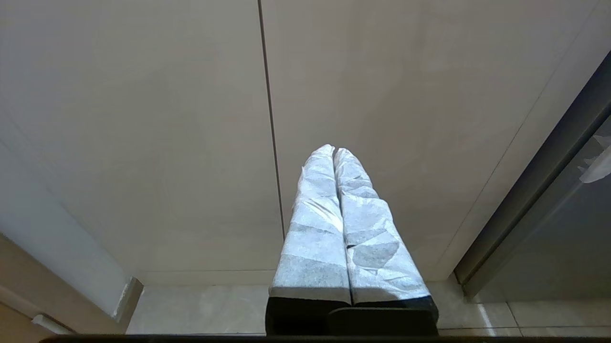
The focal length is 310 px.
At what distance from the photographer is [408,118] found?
0.562m

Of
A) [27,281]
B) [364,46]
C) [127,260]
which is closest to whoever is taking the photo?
[364,46]

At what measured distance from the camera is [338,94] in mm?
526

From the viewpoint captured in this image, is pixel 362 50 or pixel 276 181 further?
pixel 276 181

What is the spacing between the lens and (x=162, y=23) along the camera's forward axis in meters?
0.440

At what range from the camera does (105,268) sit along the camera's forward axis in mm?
924

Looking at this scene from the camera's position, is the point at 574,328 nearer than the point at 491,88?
No

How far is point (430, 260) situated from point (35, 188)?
102.9cm

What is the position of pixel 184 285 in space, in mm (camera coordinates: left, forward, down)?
(432, 1082, 394)

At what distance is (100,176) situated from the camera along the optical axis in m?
0.670

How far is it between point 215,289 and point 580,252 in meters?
1.048

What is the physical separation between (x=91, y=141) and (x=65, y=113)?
0.068 metres

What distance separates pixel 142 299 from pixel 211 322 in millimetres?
271

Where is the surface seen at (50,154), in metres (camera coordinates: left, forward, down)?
(0.519, 0.620, -0.038)

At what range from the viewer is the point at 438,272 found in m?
0.986

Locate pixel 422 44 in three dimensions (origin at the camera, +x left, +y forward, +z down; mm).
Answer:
(-174, 463, -194)

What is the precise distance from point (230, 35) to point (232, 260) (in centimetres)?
69.5

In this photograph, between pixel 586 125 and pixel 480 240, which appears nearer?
pixel 586 125

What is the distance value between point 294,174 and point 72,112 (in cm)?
42.4

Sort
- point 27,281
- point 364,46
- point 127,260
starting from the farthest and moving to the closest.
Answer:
point 127,260 > point 27,281 > point 364,46

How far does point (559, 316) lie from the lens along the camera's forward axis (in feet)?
3.074

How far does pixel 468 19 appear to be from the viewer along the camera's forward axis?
43.7 cm

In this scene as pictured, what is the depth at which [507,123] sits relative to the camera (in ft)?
1.879
